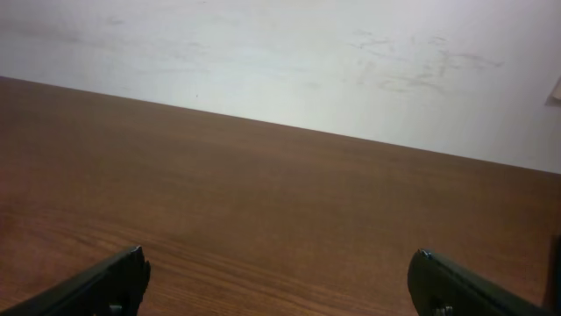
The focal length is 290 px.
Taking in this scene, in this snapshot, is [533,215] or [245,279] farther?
[533,215]

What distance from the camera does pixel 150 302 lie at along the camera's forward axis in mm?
257

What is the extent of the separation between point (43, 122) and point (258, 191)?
0.473m

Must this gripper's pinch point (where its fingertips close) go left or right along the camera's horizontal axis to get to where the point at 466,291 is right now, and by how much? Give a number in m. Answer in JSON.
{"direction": "right", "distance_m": 0.045}

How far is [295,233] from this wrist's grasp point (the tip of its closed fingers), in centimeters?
26.4

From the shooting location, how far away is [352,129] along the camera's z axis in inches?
24.16

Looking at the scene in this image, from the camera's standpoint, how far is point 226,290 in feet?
0.899

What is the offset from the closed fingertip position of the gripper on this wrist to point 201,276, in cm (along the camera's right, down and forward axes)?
(-7.7, 8.6, 19.0)

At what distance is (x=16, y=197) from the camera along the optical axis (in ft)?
1.192

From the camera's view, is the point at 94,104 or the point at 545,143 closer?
the point at 545,143

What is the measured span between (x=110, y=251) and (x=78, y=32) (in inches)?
23.27

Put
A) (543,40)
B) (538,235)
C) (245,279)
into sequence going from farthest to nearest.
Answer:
(543,40), (538,235), (245,279)

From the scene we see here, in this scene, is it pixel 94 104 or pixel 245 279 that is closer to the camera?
pixel 245 279

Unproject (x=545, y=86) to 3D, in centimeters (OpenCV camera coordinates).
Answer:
(47.4, -12.5, 50.0)

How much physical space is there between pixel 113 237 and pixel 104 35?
1.725 feet

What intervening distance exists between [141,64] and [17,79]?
40.9 cm

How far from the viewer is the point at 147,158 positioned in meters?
0.474

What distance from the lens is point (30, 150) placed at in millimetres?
463

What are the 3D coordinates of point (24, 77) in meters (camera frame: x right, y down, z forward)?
(-0.668, -0.208, 0.742)

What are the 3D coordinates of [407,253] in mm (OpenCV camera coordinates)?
(154, 115, 337)

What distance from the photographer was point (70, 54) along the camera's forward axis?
67.9 cm

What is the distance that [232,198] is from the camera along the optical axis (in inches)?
15.72

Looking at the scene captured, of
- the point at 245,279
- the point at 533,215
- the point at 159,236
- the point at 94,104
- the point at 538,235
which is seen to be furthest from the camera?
the point at 94,104

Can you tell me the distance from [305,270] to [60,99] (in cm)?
70.3

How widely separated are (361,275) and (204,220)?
0.640 feet

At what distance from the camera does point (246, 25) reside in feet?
1.847

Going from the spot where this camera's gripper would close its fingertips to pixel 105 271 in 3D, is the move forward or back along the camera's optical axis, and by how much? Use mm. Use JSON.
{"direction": "back", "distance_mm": 22}
